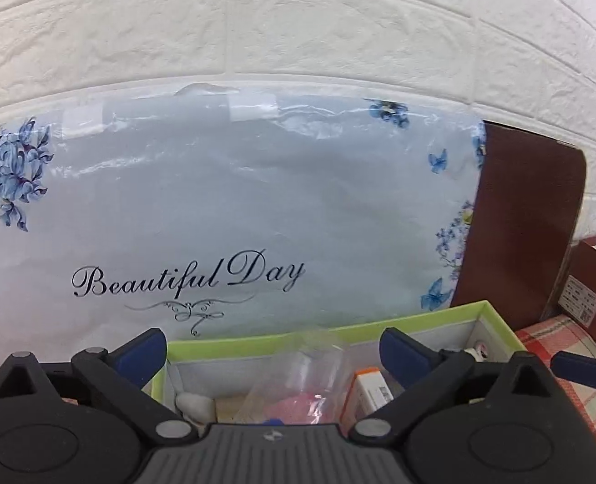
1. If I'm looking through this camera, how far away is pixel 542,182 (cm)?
27.8
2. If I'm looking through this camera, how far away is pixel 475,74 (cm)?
23.5
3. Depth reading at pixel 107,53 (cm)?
16.9
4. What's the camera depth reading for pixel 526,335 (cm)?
35.2
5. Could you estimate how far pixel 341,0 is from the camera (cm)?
18.9
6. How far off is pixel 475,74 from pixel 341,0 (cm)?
13.1
